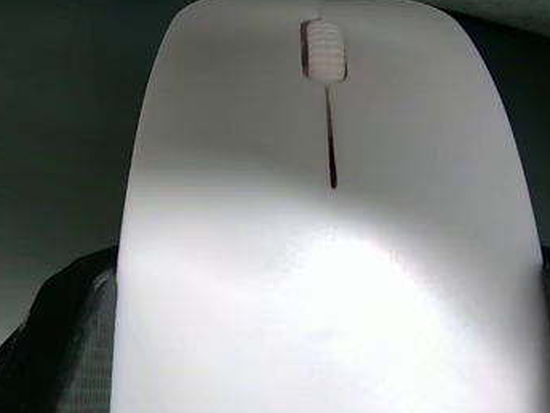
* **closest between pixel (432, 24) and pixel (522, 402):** Pixel (522, 402).
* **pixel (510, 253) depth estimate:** 8.4 centimeters.
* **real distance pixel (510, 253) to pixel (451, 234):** 0.8 centimeters.
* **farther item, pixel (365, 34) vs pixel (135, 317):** Pixel (365, 34).
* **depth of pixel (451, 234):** 8.4 centimeters.
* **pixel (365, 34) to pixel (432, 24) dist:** 1.4 centimeters.
